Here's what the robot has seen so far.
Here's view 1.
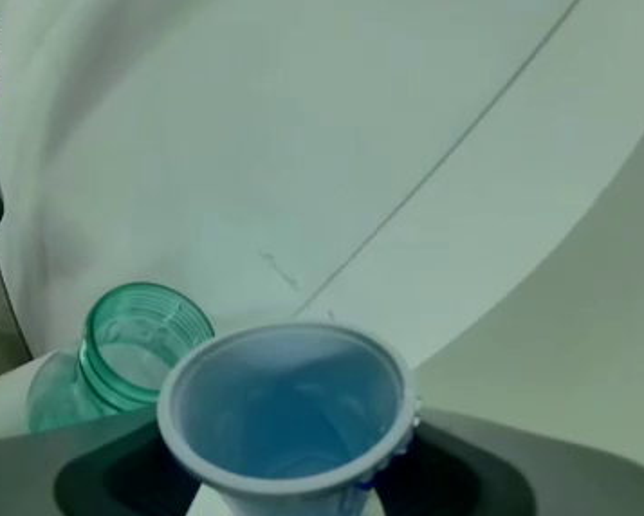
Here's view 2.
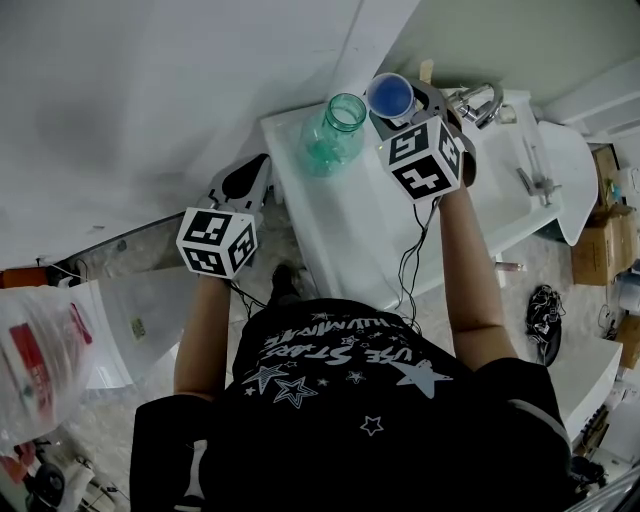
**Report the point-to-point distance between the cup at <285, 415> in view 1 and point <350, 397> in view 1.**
about 28 millimetres

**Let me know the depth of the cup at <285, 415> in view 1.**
about 98 millimetres

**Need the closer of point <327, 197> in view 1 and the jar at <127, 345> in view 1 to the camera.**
the jar at <127, 345> in view 1

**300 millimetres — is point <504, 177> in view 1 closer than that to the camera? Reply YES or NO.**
YES

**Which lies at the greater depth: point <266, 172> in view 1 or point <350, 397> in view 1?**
point <266, 172> in view 1

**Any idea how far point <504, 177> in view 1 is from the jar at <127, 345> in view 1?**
about 239 millimetres

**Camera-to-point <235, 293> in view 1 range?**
about 248 millimetres

